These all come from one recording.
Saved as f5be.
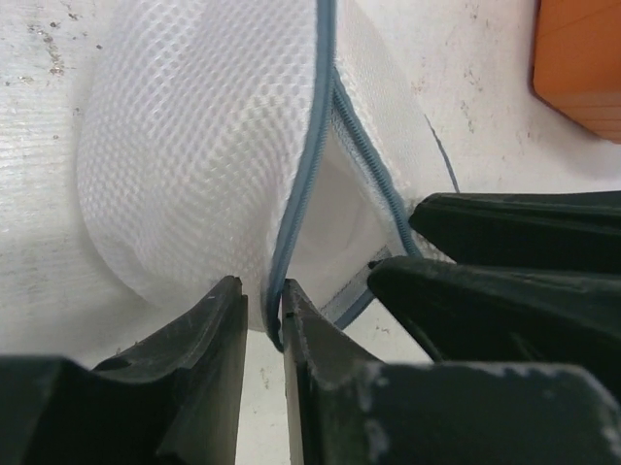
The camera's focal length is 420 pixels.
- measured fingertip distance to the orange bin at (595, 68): 37.0 centimeters
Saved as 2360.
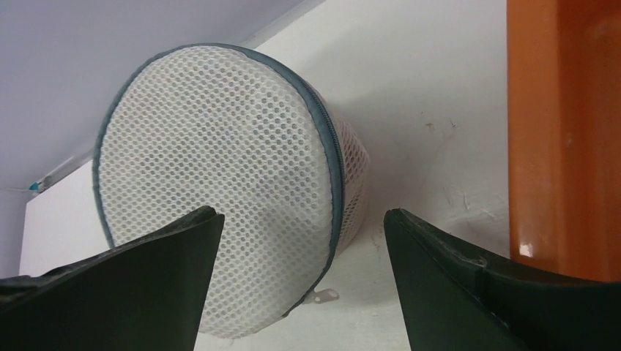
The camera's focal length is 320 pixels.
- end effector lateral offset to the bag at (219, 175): left by 4.6 centimeters
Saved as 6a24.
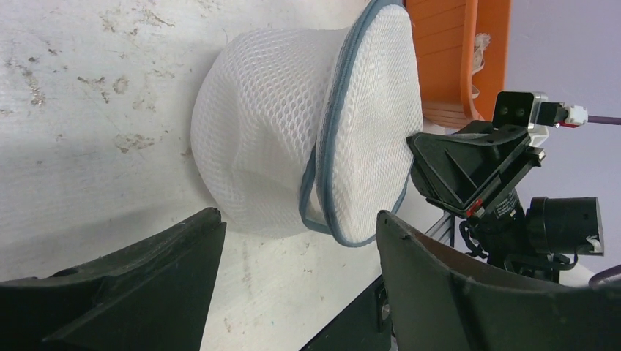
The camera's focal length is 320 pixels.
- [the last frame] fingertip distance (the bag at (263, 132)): 4.7 centimeters
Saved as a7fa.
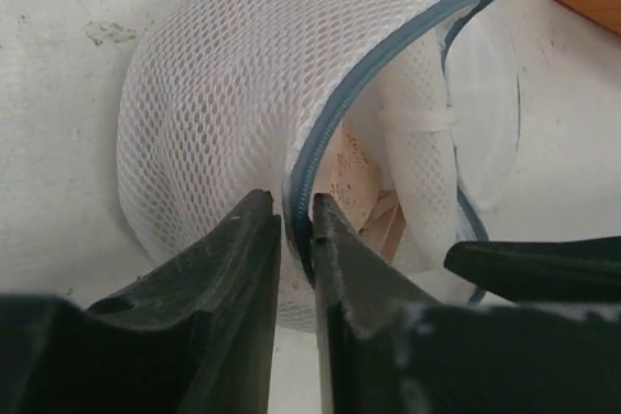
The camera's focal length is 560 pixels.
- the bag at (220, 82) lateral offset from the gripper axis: left by 2.3 centimeters
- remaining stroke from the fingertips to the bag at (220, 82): 4.0 centimeters
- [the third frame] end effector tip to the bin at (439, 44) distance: 36.4 centimeters
